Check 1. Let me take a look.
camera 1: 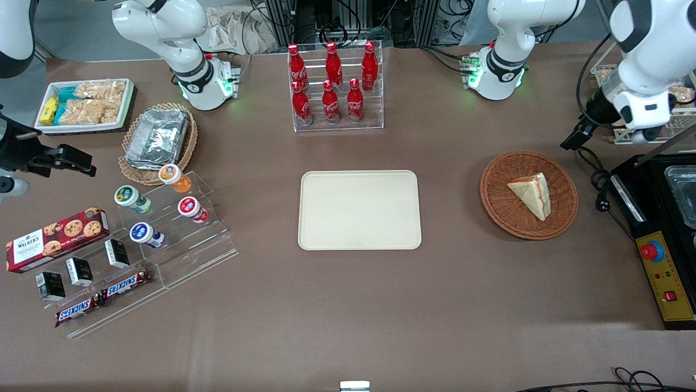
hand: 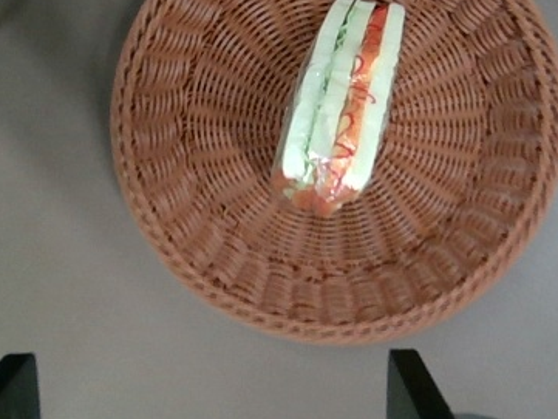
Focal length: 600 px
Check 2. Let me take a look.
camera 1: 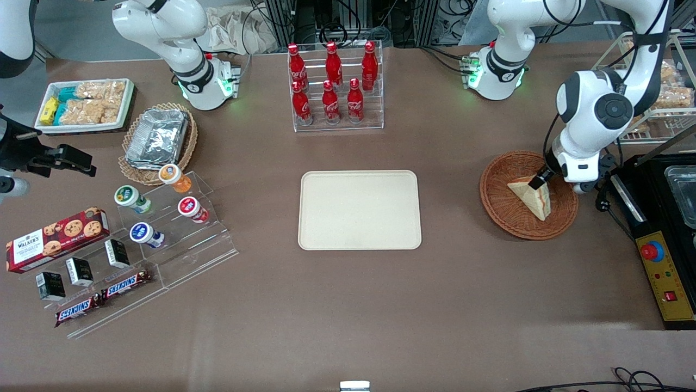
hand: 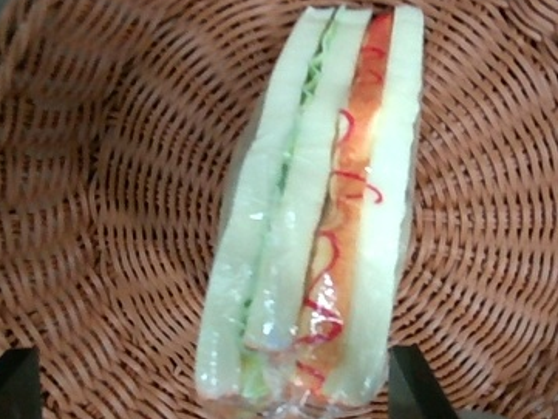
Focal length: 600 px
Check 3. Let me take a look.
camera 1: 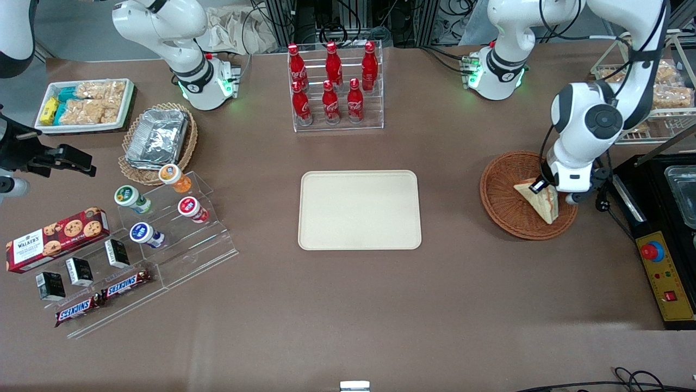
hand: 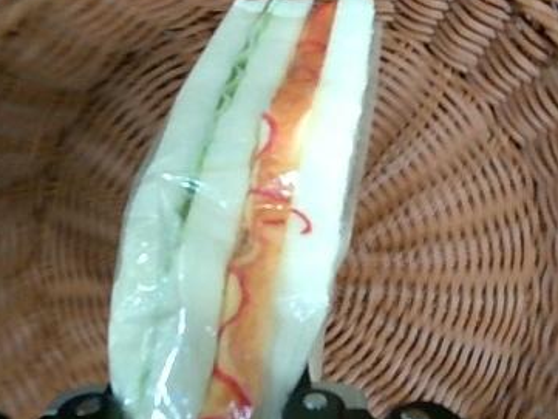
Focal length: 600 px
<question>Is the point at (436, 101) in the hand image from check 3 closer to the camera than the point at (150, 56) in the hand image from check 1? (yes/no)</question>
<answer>yes</answer>
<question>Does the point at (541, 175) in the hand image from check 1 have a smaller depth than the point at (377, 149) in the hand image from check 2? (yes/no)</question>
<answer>no</answer>
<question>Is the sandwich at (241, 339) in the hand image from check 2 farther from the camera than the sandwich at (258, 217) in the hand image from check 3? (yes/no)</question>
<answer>yes</answer>
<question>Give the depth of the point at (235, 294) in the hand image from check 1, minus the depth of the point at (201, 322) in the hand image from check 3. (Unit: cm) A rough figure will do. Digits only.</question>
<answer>30</answer>
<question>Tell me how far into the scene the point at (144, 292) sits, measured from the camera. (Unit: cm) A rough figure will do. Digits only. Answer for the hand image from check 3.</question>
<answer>13</answer>
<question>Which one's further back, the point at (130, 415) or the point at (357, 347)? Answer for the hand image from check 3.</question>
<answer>point at (357, 347)</answer>
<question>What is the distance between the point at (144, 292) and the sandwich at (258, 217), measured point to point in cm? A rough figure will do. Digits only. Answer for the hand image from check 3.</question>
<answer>3</answer>
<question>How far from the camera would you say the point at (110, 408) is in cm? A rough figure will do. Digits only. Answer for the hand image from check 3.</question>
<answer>12</answer>
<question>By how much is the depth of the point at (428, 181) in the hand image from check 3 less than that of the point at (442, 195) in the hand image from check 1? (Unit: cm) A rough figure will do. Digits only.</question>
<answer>19</answer>
